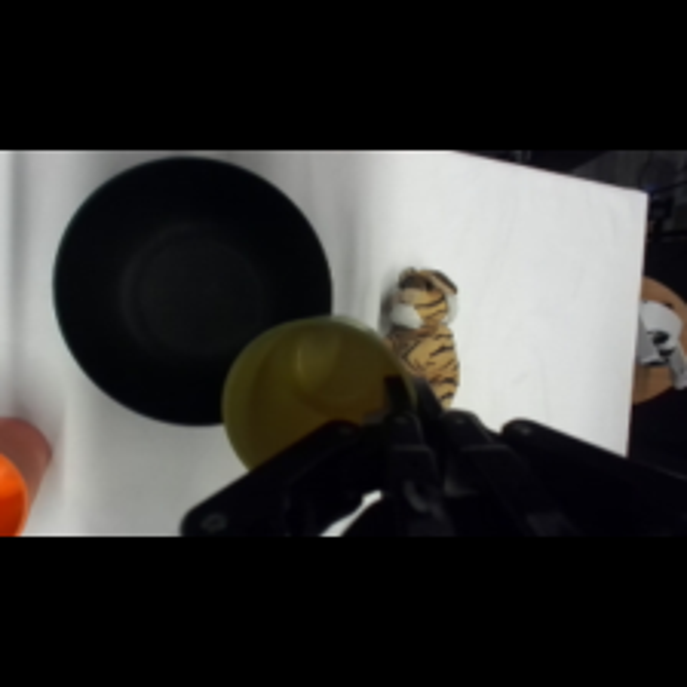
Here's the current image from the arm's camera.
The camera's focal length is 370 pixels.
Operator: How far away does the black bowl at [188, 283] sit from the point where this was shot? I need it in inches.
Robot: 11.7 inches
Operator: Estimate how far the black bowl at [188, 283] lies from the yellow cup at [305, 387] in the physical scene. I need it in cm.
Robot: 15.3 centimetres
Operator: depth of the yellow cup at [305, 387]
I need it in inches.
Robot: 8.3 inches
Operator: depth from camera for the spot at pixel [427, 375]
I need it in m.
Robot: 0.324 metres
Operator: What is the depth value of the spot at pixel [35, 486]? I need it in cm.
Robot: 22.7 centimetres
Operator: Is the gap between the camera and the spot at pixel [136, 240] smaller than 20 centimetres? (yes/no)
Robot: no
